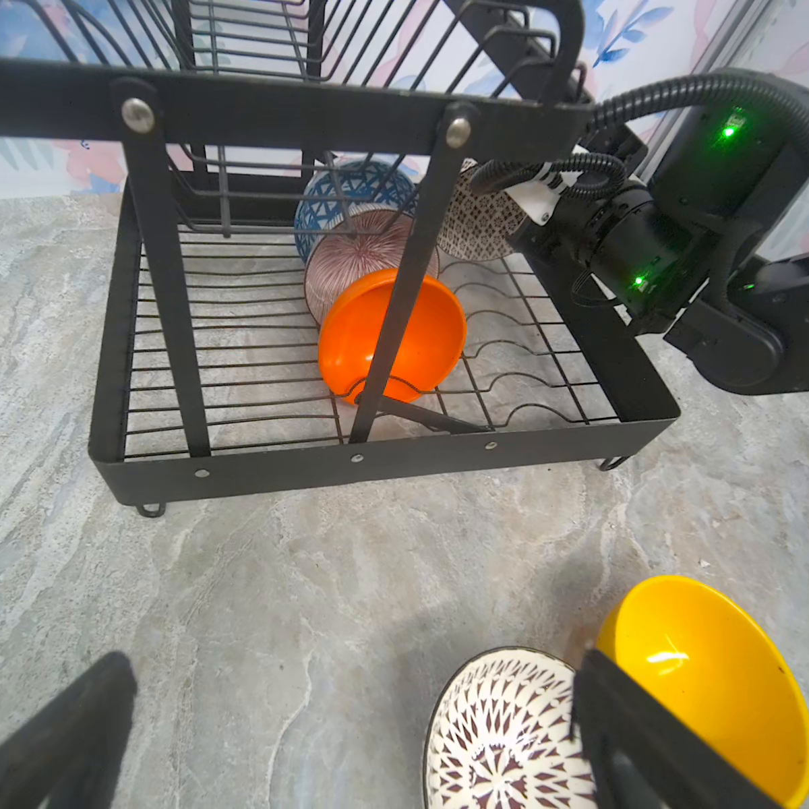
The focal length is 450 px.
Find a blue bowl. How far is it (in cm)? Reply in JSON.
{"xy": [380, 187], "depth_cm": 36.3}
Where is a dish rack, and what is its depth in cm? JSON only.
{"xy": [241, 94], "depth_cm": 12.9}
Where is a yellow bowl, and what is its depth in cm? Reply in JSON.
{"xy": [681, 638], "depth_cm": 29.3}
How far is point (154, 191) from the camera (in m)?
0.142
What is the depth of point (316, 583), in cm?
30.3
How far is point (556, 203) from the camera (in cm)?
34.5
